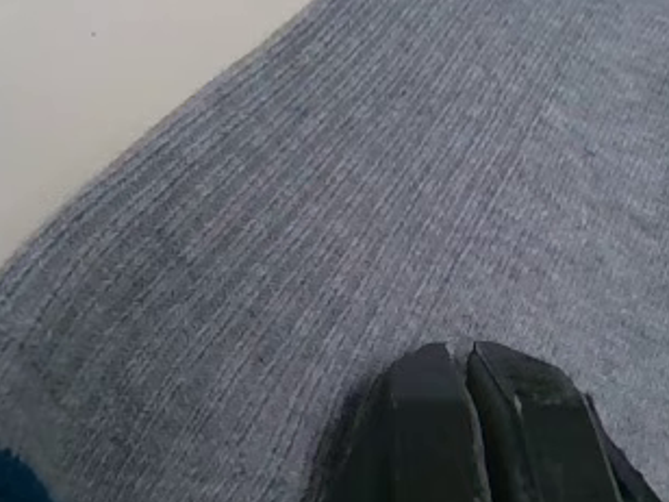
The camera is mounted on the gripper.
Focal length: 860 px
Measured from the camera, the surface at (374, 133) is 11.4 centimeters away.
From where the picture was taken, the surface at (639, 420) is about 10.7 centimeters away.
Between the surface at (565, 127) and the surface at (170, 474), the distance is 7.8 centimeters.
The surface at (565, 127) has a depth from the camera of 12.8 centimeters.
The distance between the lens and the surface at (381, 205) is 11.0 centimeters.
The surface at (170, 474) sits 8.5 centimeters from the camera.
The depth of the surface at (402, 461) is 6.6 centimeters.
